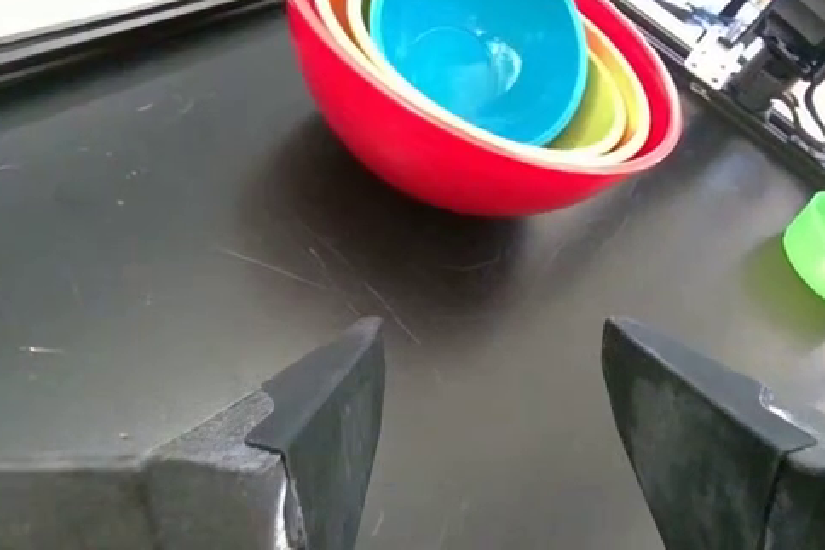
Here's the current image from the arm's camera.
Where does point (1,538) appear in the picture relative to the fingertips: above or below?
In the picture, point (1,538) is below the fingertips.
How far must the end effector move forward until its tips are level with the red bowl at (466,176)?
Roughly 18.6 cm.
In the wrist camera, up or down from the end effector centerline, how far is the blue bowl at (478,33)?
Nudge it 6.6 cm up.
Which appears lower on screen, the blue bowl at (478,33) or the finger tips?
In the image, the finger tips appear lower than the blue bowl at (478,33).
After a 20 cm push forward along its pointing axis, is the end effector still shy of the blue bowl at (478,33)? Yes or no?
Yes
